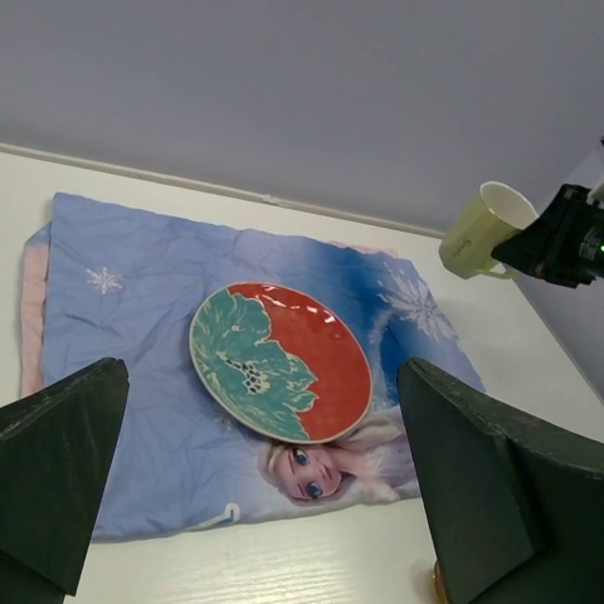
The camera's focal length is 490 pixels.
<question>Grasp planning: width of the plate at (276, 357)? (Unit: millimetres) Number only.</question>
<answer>213</answer>
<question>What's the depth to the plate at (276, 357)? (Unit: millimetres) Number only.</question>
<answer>554</answer>
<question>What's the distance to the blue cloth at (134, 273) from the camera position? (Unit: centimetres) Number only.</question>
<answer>55.7</answer>
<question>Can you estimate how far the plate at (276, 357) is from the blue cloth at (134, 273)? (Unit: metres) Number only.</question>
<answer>0.187</answer>
